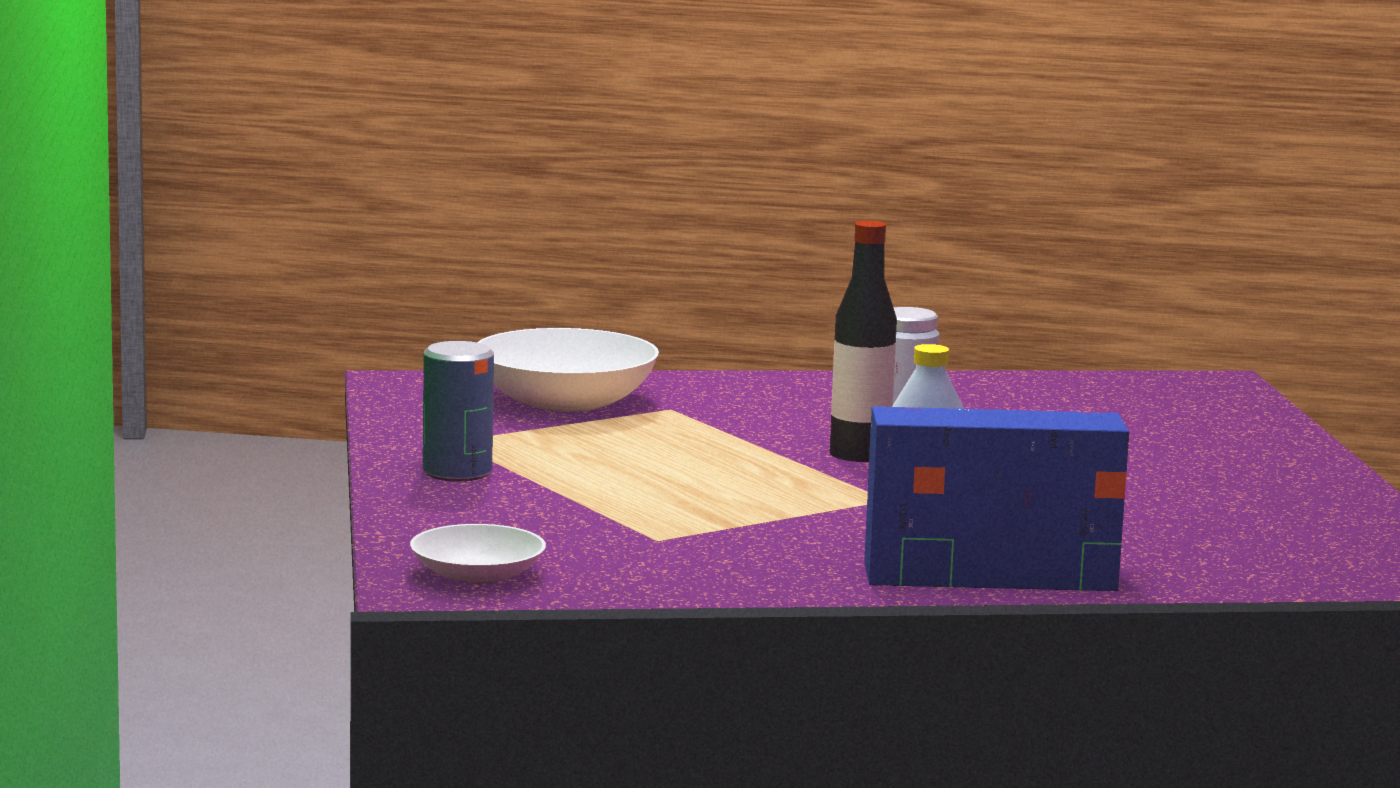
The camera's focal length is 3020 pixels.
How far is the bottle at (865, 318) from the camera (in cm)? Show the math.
True span ≈ 23.6 cm
Edge pixels: (859, 461), (870, 221)
Apparent span = √((870 - 859)² + (461 - 221)²) = 240 px
Depth = focal length · true span / apparent span = 3020 · 23.6 / 240 = 297.0 cm
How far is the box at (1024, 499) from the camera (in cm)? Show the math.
True span ≈ 21.8 cm
Edge pixels: (867, 495), (1123, 502)
Apparent span = √((1123 - 867)² + (502 - 495)²) = 256 px
Depth = focal length · true span / apparent span = 3020 · 21.8 / 256 = 257.2 cm
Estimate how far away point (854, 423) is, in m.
2.935
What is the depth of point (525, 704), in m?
2.030
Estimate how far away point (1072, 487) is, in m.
2.554
